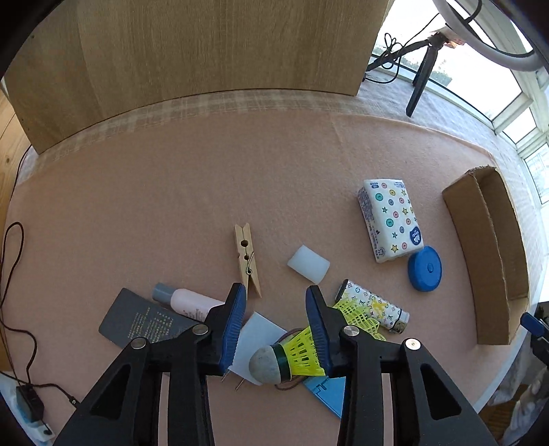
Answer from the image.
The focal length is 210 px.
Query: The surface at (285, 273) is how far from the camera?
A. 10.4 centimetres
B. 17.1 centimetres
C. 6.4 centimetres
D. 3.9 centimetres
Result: B. 17.1 centimetres
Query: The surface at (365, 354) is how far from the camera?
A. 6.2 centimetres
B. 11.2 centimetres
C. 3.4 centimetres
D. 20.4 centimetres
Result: A. 6.2 centimetres
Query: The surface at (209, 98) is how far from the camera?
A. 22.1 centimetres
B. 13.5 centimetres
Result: A. 22.1 centimetres
